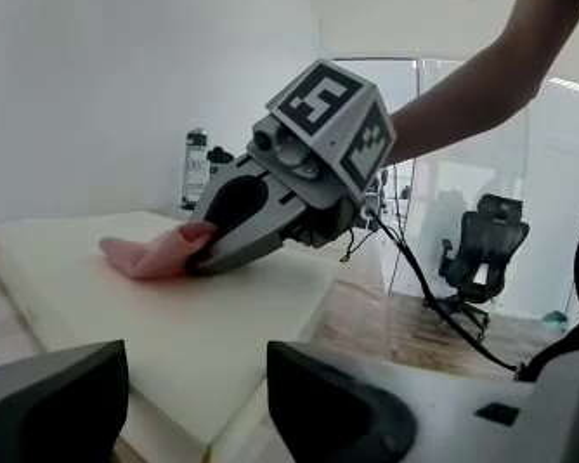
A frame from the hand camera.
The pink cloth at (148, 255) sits 6.6 in from the camera.
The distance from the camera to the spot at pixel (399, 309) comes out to 97.2 in.
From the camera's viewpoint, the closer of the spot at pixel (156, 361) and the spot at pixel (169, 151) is the spot at pixel (156, 361).
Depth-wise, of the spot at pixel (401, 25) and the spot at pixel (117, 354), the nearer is the spot at pixel (117, 354).
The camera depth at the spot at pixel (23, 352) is 4.8 in.
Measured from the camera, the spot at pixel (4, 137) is 11.5 in away.
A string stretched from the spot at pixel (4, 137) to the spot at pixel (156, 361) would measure 23.0 in.
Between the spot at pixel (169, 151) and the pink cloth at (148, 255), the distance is 28.4 in.
